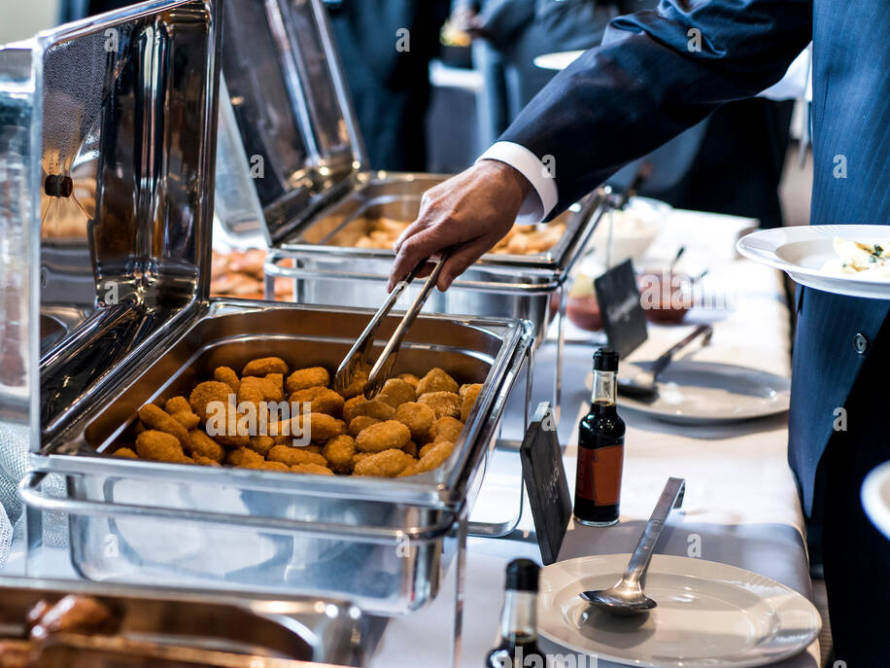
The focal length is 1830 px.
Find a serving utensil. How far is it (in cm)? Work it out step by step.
Location: (396, 337)
Edge pixels: (343, 396), (439, 256)
Size in the image = sqrt((439 - 343)^2 + (396 - 256)^2) = 170 px
Real size ≈ 17.3 cm
Distance from the camera = focal length * real size / size in the image = 1830 * 17.3 / 170 = 186.2 cm
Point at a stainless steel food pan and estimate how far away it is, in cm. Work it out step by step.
Location: (272, 506)
Edge pixels: (30, 502), (496, 438)
Size in the image = sqrt((496 - 30)^2 + (502 - 438)^2) = 470 px
Real size ≈ 39.0 cm
Distance from the camera = focal length * real size / size in the image = 1830 * 39.0 / 470 = 151.9 cm
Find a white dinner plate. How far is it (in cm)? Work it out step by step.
Location: (680, 615)
Edge pixels: (539, 603), (819, 626)
Size in the image = sqrt((819 - 539)^2 + (626 - 603)^2) = 281 px
Real size ≈ 26.3 cm
Distance from the camera = focal length * real size / size in the image = 1830 * 26.3 / 281 = 171.3 cm
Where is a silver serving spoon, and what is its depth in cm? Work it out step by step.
Location: (640, 560)
Edge pixels: (613, 612), (680, 478)
Size in the image = sqrt((680 - 613)^2 + (612 - 478)^2) = 150 px
Real size ≈ 14.2 cm
Distance from the camera = focal length * real size / size in the image = 1830 * 14.2 / 150 = 173.2 cm
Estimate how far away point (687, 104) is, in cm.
209.3
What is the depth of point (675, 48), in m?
2.074
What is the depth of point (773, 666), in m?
1.653
